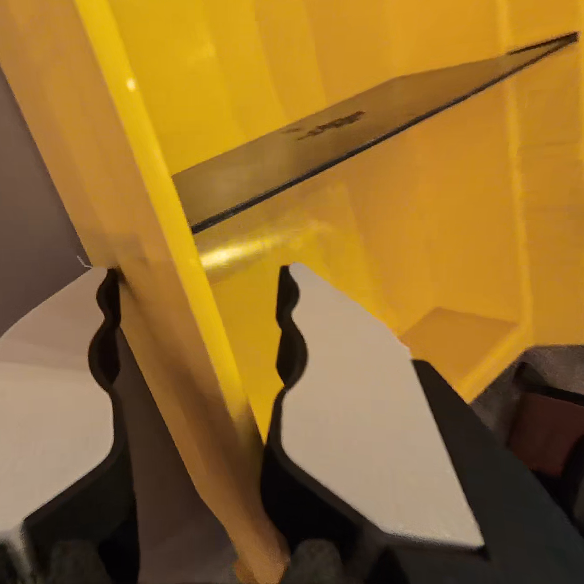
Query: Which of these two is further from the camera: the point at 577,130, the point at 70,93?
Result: The point at 577,130
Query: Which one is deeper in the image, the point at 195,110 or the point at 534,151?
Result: The point at 534,151
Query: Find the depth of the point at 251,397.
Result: 20.7 cm
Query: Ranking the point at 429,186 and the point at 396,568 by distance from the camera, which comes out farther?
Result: The point at 429,186
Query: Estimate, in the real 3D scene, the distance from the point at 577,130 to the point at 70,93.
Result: 20.4 cm
